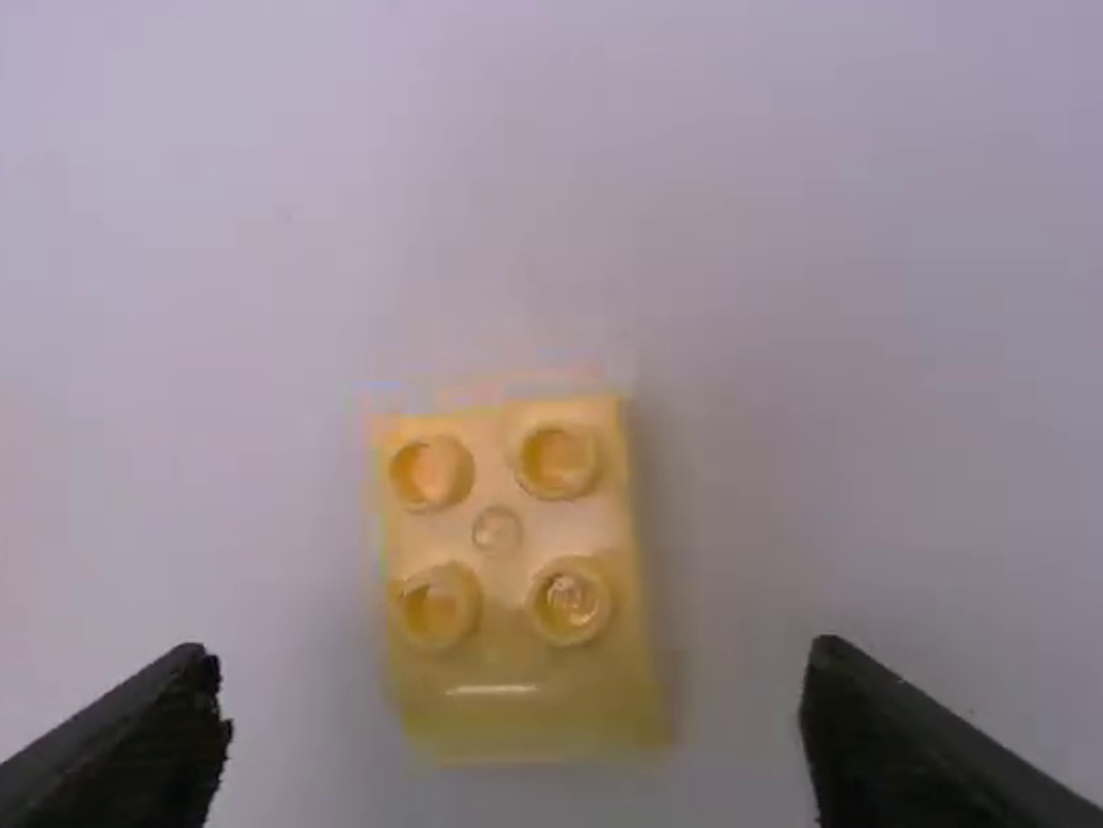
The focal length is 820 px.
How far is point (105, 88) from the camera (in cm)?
14.0
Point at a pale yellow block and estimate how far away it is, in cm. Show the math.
Position in the image: (508, 579)
Edge pixels: (495, 404), (535, 758)
Size in pixels = √((535 - 495)² + (758 - 404)²) = 356 px
Real size ≈ 4.3 cm
Distance from the camera = focal length · real size / size in pixels = 820 · 4.3 / 356 = 9.9 cm
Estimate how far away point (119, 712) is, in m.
0.075
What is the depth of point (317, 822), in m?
0.120
